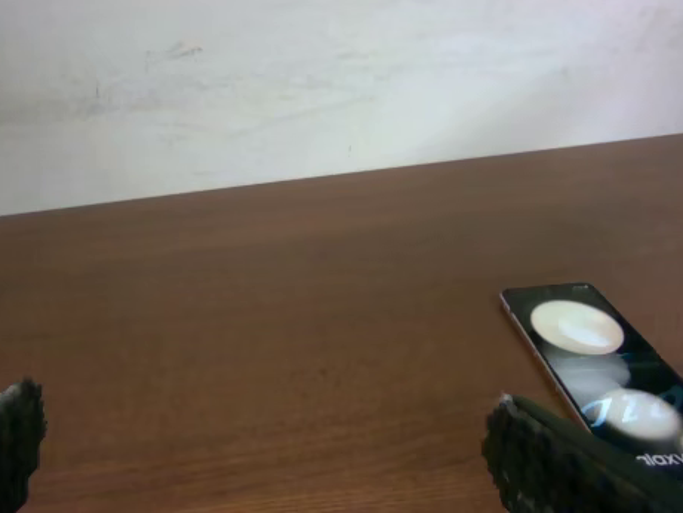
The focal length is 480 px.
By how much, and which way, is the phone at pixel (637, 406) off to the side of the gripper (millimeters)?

It comes to 210 millimeters right.

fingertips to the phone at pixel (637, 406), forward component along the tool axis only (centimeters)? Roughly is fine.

About 14 centimeters.

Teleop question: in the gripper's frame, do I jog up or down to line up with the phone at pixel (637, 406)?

Move down.

